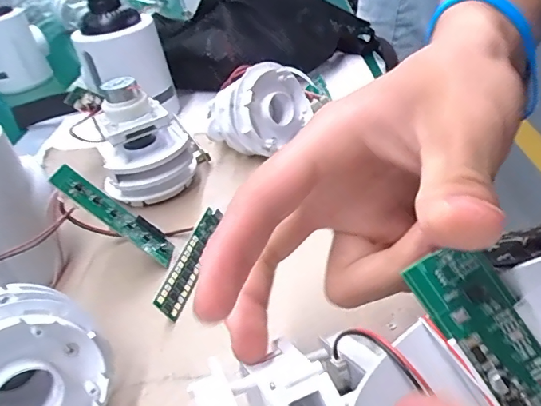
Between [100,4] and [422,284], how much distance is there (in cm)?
37.3

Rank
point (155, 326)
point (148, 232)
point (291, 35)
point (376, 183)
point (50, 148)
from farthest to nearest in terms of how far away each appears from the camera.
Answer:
point (291, 35)
point (50, 148)
point (148, 232)
point (155, 326)
point (376, 183)

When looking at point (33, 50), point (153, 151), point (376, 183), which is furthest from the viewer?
point (33, 50)

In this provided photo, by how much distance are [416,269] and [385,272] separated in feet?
0.10

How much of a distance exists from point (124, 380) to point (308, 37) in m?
0.40

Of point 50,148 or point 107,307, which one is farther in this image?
point 50,148

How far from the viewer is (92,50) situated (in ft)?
1.30

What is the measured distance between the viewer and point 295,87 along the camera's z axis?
36.0 centimetres

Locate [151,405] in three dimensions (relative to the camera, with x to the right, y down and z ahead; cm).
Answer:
(-5.3, 9.0, 20.2)

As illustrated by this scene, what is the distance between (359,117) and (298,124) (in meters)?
0.22

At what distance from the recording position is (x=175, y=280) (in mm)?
251

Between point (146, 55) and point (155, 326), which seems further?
point (146, 55)

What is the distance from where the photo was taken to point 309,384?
0.416 ft

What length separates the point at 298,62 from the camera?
48.6cm

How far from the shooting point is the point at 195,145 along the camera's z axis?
37.7 cm

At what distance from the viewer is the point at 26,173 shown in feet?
0.84

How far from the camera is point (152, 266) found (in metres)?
0.28

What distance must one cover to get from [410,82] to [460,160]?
0.04 meters

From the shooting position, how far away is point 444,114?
13.8 cm

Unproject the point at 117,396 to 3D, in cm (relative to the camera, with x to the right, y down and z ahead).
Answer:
(-7.0, 8.9, 20.9)

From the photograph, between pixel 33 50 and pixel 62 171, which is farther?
pixel 33 50

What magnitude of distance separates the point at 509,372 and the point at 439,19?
0.16 meters

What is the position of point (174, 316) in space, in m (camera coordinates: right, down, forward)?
(-0.051, 0.060, 0.243)
